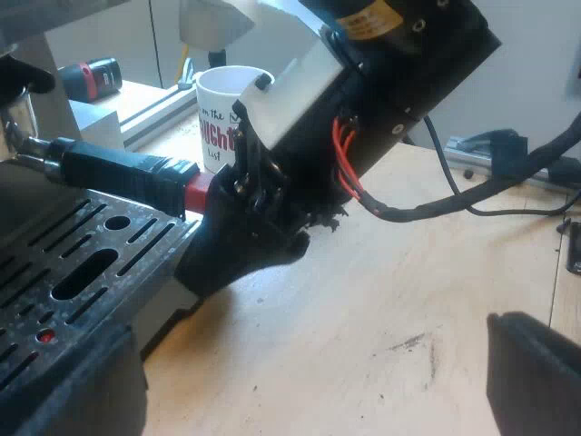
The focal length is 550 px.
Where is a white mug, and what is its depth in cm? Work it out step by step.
Position in the image: (219, 118)
Opposite edges: (202, 152), (238, 65)
Size in pixels = √((238 − 202)² + (152 − 65)²) = 94 px
True size ≈ 10.3 cm
Depth = focal length × true size ÷ size in pixels = 550 × 10.3 ÷ 94 = 60.3 cm
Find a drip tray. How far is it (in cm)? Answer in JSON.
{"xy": [82, 263], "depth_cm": 38.8}
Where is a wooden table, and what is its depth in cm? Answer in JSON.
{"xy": [381, 300], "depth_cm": 44.7}
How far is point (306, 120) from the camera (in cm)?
29.3
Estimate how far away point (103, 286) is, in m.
0.37
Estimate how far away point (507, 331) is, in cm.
10.6
